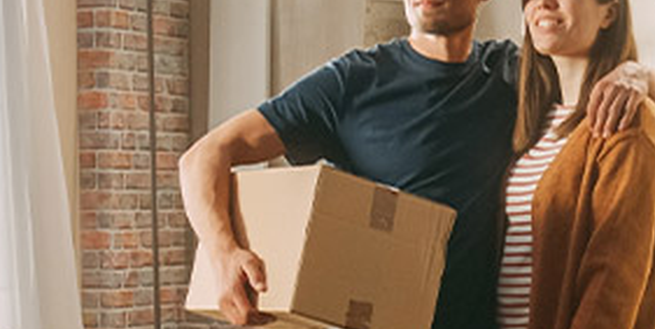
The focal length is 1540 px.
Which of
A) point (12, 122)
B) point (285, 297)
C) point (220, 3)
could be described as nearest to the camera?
point (285, 297)

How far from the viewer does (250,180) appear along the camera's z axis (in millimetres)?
2627

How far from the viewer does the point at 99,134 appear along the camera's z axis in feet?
18.3

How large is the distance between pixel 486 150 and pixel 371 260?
0.30 meters

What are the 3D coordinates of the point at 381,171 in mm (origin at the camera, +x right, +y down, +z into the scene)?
(94, 12, 2704)

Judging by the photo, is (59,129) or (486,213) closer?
(486,213)

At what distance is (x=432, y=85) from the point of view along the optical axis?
2.70 m

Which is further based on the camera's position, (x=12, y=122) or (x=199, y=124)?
(x=199, y=124)

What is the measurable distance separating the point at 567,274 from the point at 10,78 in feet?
9.53

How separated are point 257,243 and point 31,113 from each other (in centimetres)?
264

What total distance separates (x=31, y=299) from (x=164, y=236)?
920 mm

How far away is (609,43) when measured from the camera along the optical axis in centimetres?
264

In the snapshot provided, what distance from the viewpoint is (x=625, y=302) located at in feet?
8.15

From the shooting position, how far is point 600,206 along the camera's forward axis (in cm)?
249

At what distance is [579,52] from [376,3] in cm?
317

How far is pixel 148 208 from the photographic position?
570cm

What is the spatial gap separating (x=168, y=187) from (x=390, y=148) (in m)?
3.22

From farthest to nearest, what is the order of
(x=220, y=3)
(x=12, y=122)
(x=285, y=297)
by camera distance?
(x=220, y=3)
(x=12, y=122)
(x=285, y=297)

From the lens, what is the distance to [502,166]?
2672 mm

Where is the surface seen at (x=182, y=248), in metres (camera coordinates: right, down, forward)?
(-0.56, 0.33, 5.97)

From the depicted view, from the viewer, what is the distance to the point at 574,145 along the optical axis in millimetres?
2558

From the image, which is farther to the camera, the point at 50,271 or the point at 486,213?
the point at 50,271

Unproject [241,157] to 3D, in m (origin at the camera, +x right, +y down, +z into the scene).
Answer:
(-0.15, -0.01, 2.72)
